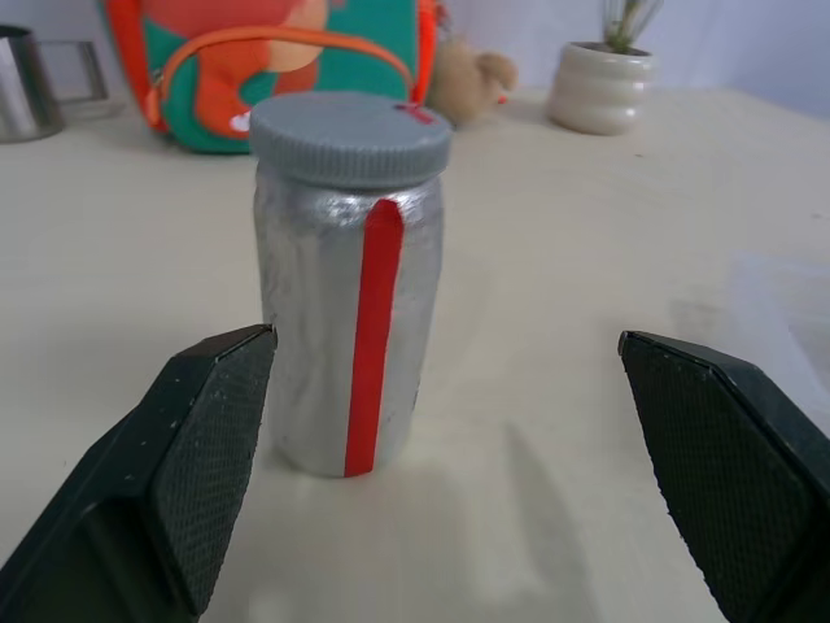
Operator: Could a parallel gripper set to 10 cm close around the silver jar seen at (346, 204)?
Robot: yes
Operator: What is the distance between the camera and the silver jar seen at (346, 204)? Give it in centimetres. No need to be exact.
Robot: 12 cm
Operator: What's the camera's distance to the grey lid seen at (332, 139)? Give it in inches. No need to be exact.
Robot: 4 in
